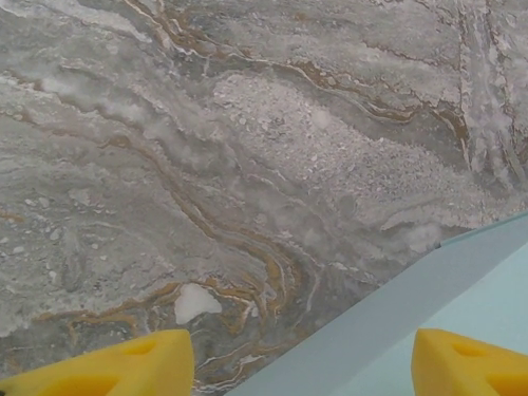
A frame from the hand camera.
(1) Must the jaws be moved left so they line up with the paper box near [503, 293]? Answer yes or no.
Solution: No
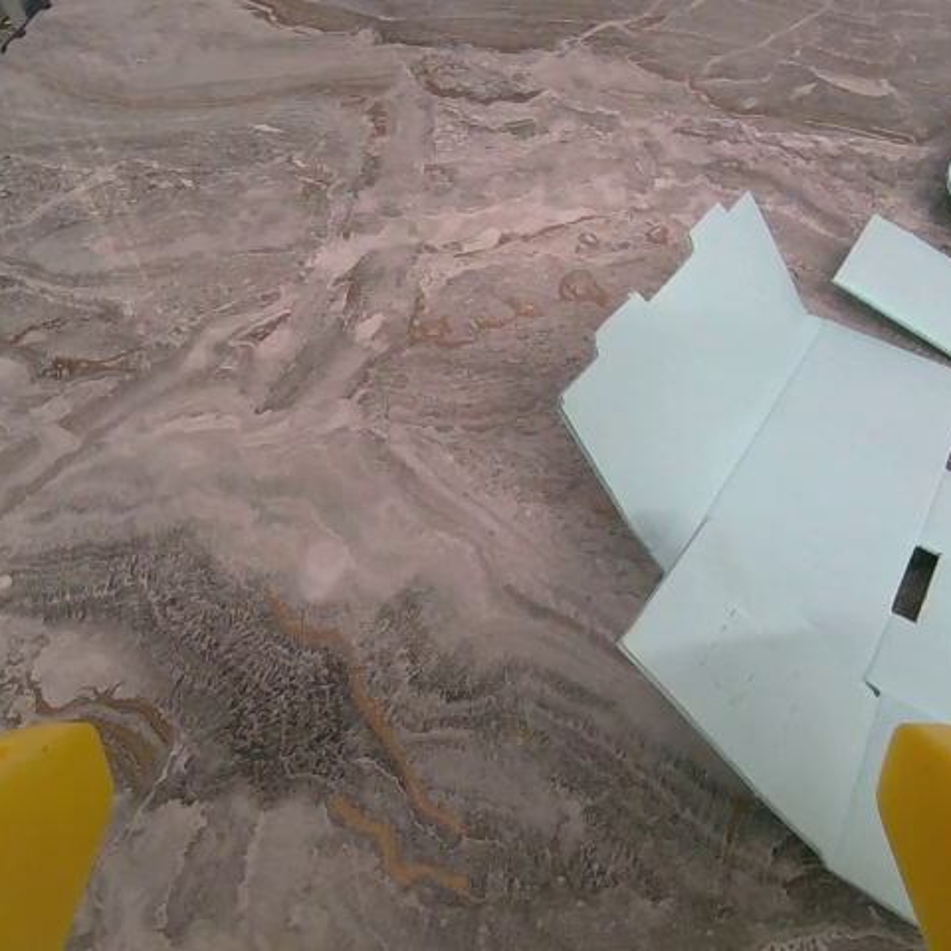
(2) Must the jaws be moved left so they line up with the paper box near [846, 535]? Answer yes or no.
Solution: No
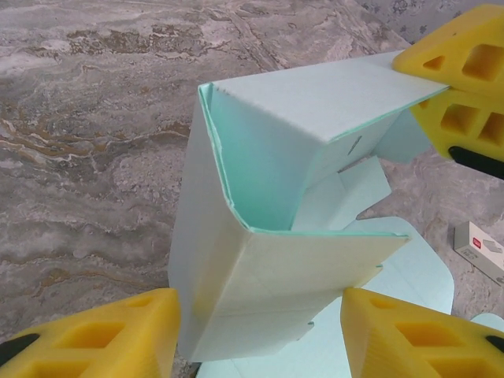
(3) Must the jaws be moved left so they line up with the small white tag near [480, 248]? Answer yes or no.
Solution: No
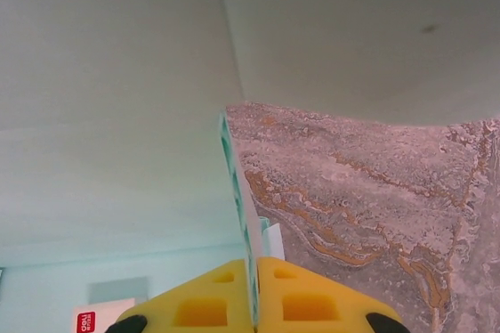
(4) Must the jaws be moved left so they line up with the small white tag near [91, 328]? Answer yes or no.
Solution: Yes
